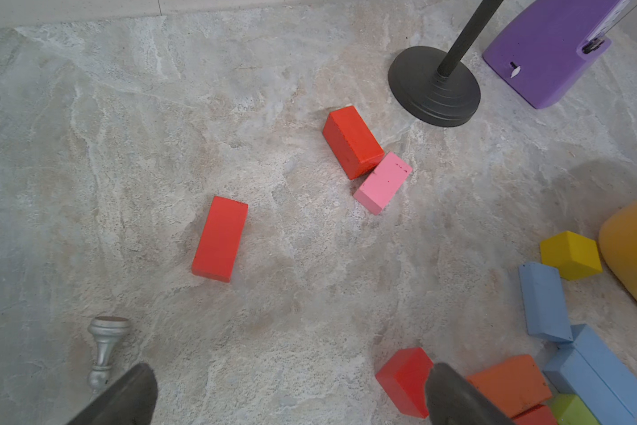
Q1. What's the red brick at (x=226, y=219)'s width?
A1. 2.9 centimetres

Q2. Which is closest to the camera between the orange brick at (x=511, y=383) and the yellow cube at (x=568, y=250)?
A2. The orange brick

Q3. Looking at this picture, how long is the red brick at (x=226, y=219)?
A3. 5.8 centimetres

